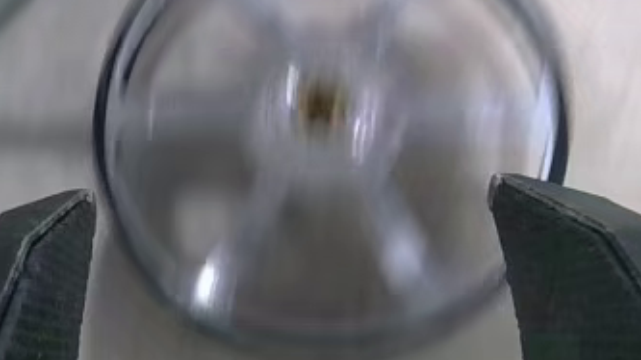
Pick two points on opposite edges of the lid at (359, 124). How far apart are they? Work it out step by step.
Physical span ≈ 9.0 cm
Opposite edges: (97, 124), (564, 124)
Apparent span = 564 - 97 = 467 px
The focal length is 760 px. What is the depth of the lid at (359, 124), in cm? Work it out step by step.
Distance from the camera = focal length * physical span / apparent span = 760 * 9.0 / 467 = 14.6 cm
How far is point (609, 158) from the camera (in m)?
0.14
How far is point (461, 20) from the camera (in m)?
0.15
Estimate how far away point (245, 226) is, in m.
0.14
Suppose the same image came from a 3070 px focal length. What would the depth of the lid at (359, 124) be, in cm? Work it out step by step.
Distance from the camera = focal length * physical span / apparent span = 3070 * 9.0 / 467 = 59.2 cm
